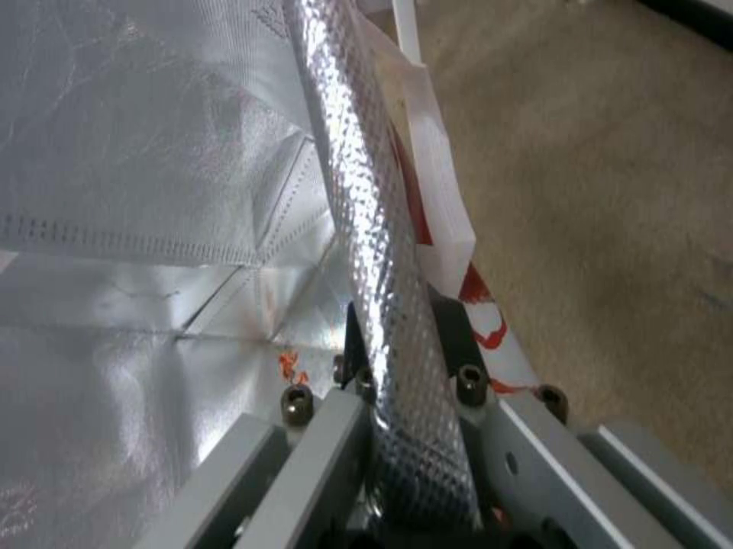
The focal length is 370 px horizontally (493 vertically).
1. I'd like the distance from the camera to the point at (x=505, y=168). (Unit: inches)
33.2 inches.
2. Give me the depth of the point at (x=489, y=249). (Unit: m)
0.743 meters.
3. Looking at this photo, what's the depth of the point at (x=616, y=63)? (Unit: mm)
869 millimeters.
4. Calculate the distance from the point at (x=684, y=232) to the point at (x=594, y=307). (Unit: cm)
19.0 centimeters.
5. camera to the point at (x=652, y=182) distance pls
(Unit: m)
0.697 meters.
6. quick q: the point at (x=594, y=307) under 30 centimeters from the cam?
No.
